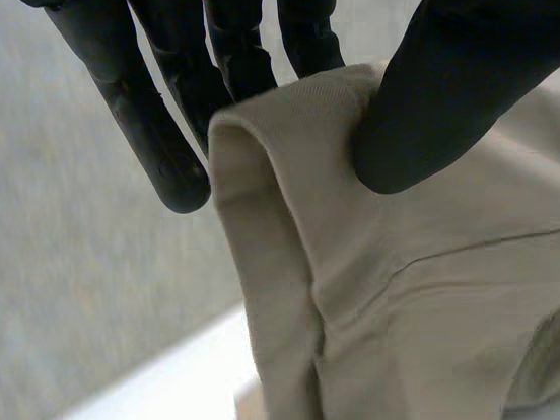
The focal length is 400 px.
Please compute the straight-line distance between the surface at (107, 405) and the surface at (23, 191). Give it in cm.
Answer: 36.1 cm
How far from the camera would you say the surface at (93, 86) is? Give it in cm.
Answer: 65.7 cm
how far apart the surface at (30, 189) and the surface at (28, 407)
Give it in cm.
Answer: 35.1 cm
